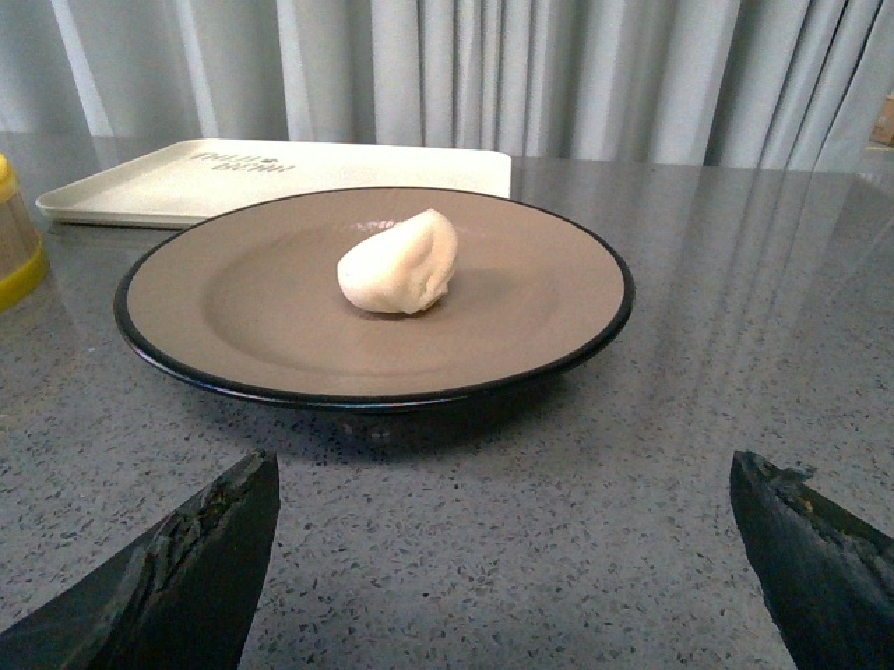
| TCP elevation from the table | 7.6cm |
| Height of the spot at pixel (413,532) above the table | 0.0cm |
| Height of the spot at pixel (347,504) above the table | 0.0cm |
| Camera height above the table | 14.6cm |
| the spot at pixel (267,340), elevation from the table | 1.9cm |
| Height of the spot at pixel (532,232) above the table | 4.5cm |
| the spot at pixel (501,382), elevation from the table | 4.8cm |
